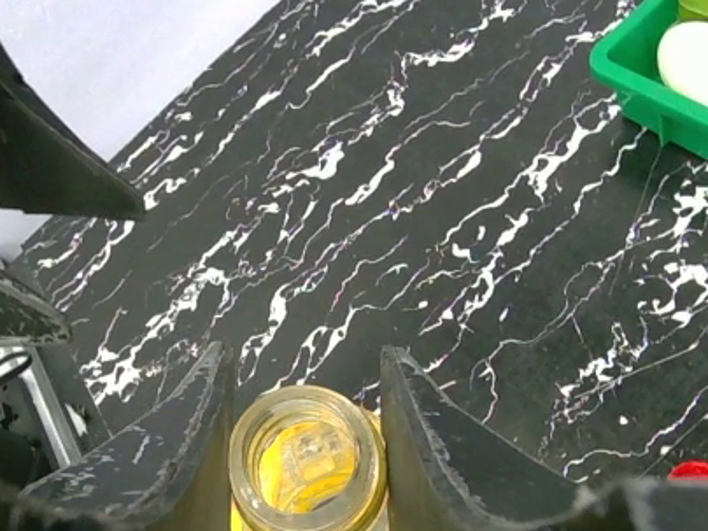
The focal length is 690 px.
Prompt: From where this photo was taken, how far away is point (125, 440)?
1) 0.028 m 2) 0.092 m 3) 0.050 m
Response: 2)

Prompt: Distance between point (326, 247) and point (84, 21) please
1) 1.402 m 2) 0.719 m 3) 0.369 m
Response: 3)

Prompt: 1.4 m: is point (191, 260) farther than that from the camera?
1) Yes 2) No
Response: 2)

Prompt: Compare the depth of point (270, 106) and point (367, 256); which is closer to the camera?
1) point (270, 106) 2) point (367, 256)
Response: 2)

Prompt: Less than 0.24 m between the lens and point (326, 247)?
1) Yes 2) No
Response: 2)

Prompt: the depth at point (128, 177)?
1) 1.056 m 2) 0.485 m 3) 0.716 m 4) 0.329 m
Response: 3)

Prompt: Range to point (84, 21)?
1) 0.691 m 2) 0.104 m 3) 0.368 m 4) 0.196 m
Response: 1)

